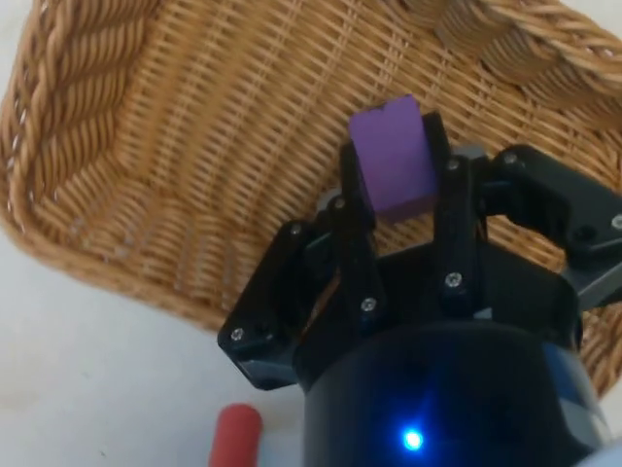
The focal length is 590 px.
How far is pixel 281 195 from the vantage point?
0.993 feet

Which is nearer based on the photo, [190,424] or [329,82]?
[329,82]

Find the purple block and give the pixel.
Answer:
(391,161)

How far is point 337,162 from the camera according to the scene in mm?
296

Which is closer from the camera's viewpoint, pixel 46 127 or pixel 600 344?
pixel 46 127

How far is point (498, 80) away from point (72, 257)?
20.7 centimetres

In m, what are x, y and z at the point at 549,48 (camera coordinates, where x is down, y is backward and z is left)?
(-0.076, -0.233, -0.092)

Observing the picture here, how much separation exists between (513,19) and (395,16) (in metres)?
0.058

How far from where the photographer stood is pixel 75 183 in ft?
0.894

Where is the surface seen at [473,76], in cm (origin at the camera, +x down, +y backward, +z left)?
(-7.8, -27.6, -7.5)

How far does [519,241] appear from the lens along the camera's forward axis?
1.022 ft

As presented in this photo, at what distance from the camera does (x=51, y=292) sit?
341 mm

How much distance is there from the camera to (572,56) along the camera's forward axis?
0.755ft

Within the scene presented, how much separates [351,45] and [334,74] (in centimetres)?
1.5

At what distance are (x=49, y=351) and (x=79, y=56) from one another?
0.199 metres

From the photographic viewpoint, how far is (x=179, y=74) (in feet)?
0.906

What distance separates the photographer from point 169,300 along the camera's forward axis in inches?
10.55

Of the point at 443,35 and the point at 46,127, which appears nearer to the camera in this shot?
the point at 46,127
